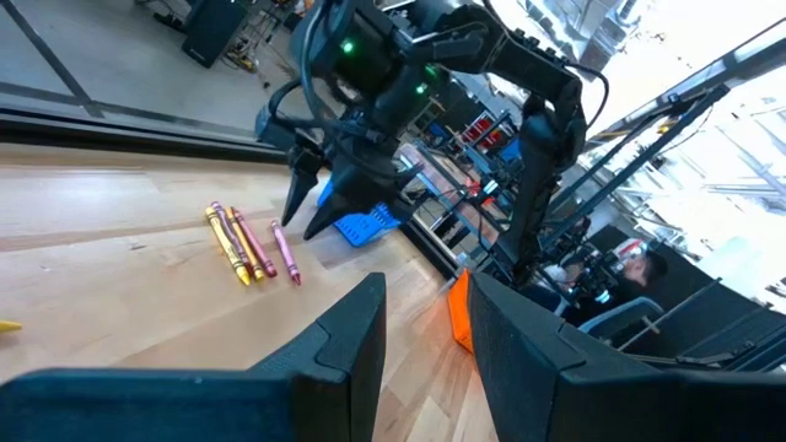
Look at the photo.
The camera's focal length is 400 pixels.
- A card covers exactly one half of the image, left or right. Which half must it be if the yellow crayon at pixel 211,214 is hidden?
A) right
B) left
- B
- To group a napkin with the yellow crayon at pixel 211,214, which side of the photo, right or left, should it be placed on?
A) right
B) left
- B
